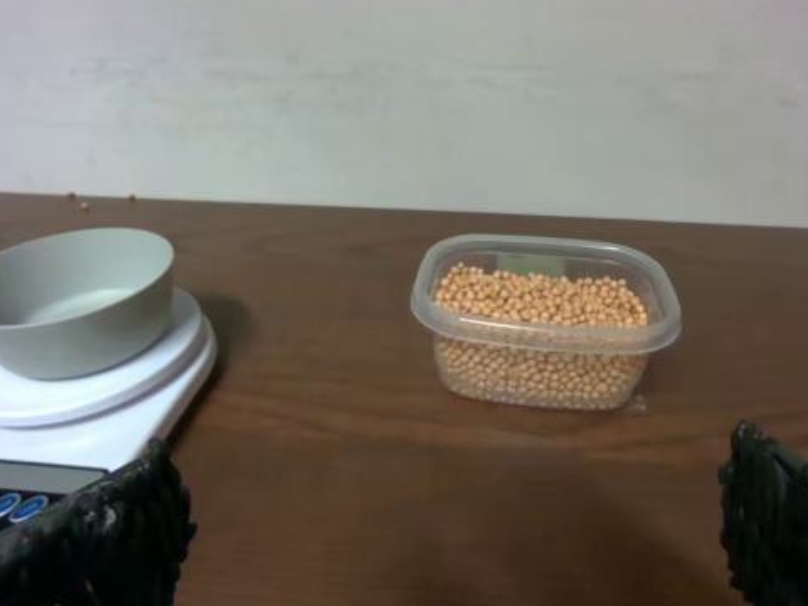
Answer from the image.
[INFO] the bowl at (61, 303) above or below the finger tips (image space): above
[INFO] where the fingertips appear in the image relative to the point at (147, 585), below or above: above
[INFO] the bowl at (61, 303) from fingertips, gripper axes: 25.8 cm left, then 8.2 cm down, then 25.6 cm forward
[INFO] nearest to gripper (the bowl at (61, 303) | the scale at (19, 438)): scale
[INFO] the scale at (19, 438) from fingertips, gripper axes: 23.0 cm left, then 11.8 cm down, then 16.2 cm forward
